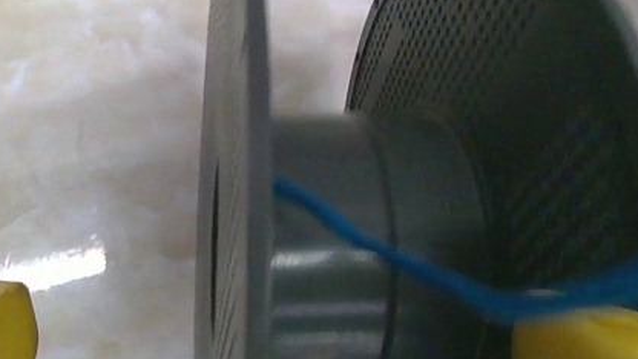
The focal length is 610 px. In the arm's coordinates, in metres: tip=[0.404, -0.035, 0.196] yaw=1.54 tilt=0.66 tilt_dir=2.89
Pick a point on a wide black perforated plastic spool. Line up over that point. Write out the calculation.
Wide black perforated plastic spool: pixel (497, 37)
Spot straight below the gripper: (204, 249)
Offset right in the picture: about 0.052 m
Offset up in the picture: about 0.054 m
Picture right, in the arm's axes = (cos(yaw), sin(yaw)) = (cos(1.54), sin(1.54)) = (0.031, 1.000)
Picture up, in the arm's axes = (-sin(yaw), cos(yaw)) = (-1.000, 0.031)
Move = offset right * picture right + offset up * picture up = 0.052 * (0.031, 1.000) + 0.054 * (-1.000, 0.031) = (-0.052, 0.054) m
New position = tip + move = (0.404, -0.035) + (-0.052, 0.054) = (0.352, 0.019) m
Length of the move = sqrt((-0.052)^2 + 0.054^2) = 0.075 m
Lined up before the move (within 0.02 m)? 0.075 >= 0.02, so no
